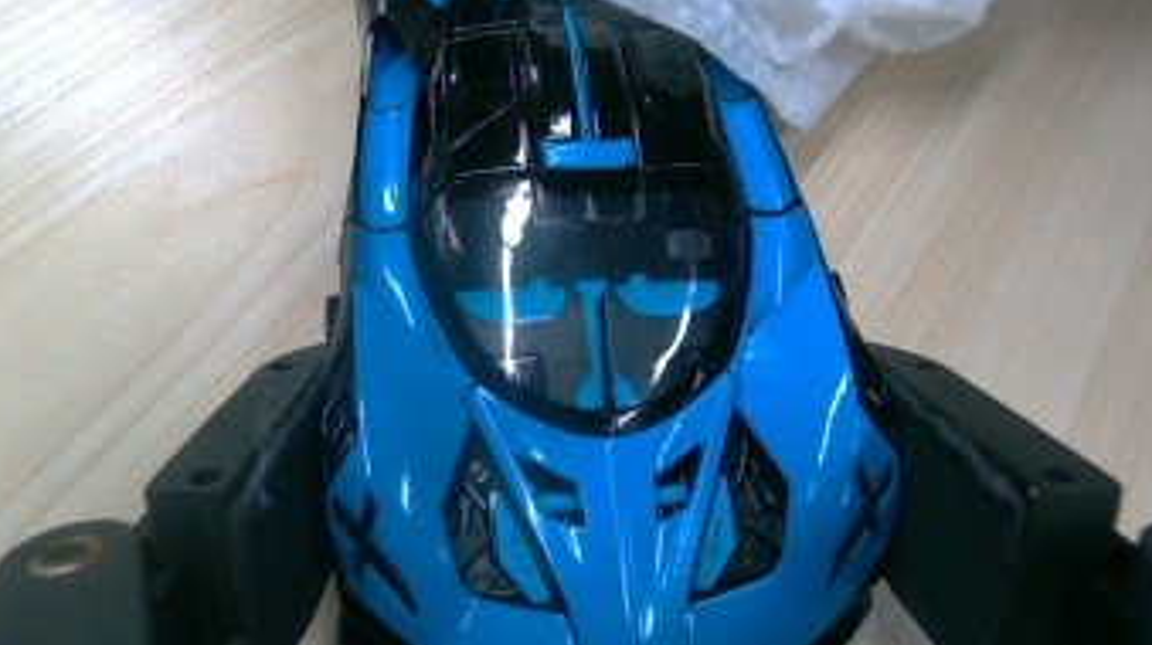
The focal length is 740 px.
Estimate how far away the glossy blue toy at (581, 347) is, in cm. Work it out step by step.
Actual size ≈ 6.1 cm
Endpoints: (330, 330), (876, 369)
Size in pixels = √((876 − 330)² + (369 − 330)²) = 547 px
Distance from the camera = focal length × actual size ÷ size in pixels = 740 × 6.1 ÷ 547 = 8.3 cm
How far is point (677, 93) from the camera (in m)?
0.10
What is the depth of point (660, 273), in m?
0.09
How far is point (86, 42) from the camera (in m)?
0.15
